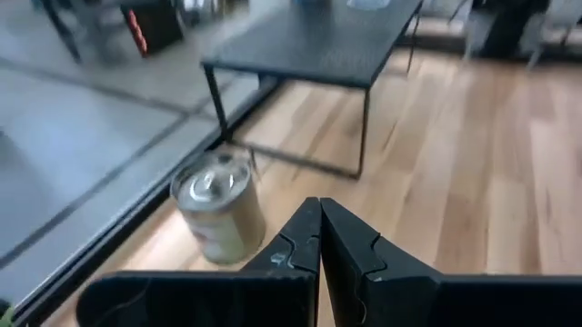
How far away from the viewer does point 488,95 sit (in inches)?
18.99

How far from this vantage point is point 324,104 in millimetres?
512

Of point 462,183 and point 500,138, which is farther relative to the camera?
point 500,138

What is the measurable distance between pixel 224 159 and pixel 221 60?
13.6 cm

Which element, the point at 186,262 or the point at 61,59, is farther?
the point at 61,59

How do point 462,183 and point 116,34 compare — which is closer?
point 462,183

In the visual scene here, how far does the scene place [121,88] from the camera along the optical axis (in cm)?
257.9

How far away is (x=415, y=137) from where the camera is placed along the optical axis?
1.395 ft

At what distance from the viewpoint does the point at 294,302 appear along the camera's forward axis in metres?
0.035

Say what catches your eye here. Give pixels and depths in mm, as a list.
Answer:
- silvery holder [219, 213]: 259 mm

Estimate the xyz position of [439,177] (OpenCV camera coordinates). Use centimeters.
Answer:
(18.2, 1.5, 36.5)

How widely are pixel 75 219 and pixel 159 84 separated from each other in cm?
143.7

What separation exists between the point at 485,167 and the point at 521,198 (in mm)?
55

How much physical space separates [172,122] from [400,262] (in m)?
2.243

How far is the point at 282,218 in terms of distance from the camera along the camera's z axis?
344 millimetres

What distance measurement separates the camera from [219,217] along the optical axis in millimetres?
261

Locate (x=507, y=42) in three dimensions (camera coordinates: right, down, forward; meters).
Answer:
(0.404, -0.233, 0.548)

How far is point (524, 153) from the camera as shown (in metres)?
0.381
